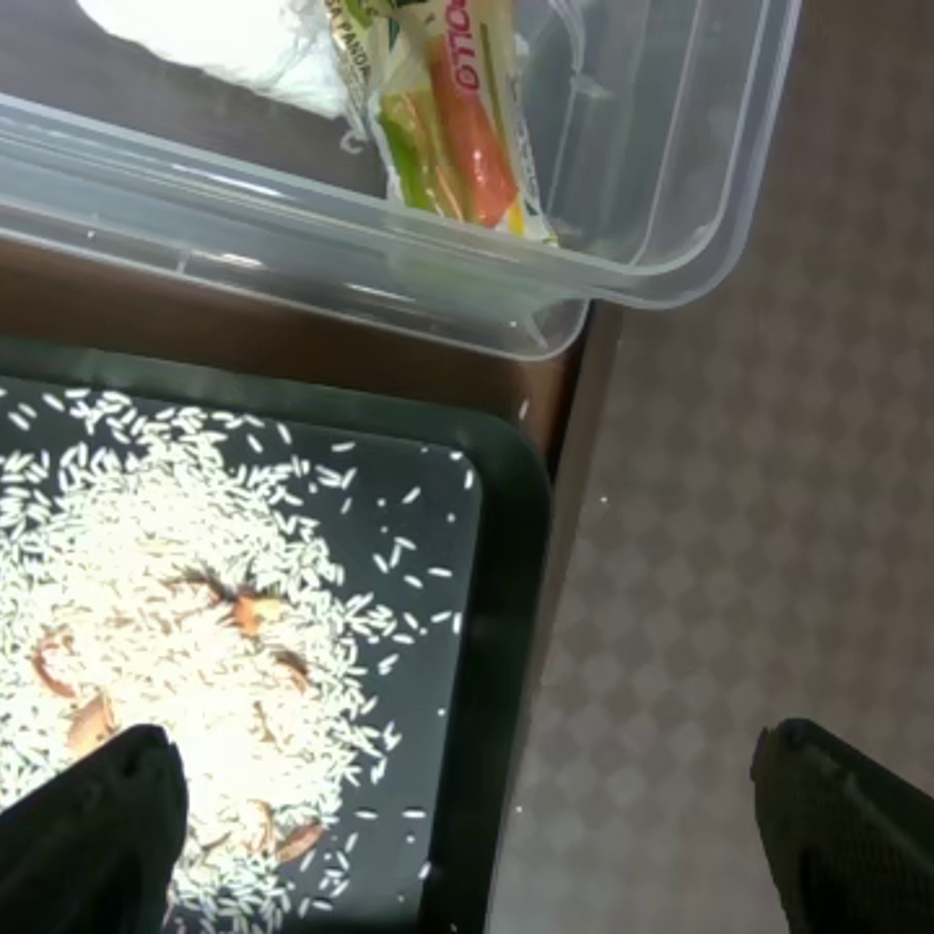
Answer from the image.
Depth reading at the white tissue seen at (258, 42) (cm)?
21.7 cm

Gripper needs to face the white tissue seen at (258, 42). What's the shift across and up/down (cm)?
5.3 cm left; 7.6 cm up

